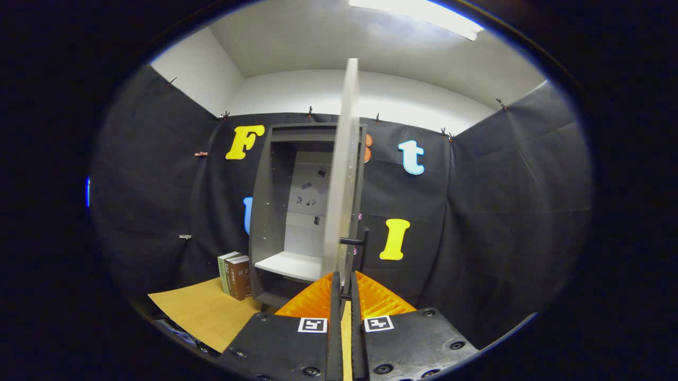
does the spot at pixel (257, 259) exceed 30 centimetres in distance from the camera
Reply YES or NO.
YES.
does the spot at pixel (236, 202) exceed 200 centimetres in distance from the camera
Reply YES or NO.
NO.
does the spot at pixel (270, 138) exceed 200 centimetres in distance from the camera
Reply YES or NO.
NO.
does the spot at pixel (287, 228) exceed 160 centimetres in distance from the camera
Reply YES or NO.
NO.
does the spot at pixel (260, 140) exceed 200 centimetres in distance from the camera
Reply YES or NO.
NO.
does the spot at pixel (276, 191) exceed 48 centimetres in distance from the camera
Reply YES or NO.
YES.
